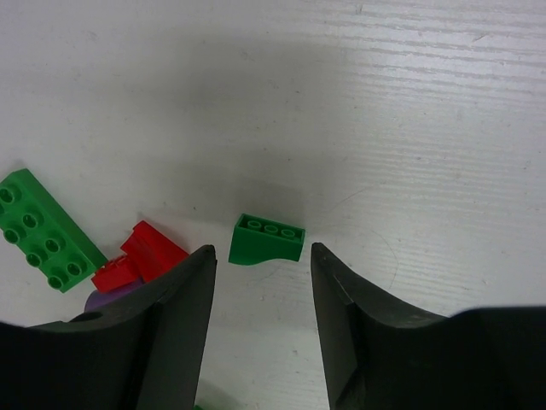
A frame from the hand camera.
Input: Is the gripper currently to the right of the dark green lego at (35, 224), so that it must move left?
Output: yes
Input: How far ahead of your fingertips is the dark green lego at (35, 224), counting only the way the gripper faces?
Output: approx. 24 mm
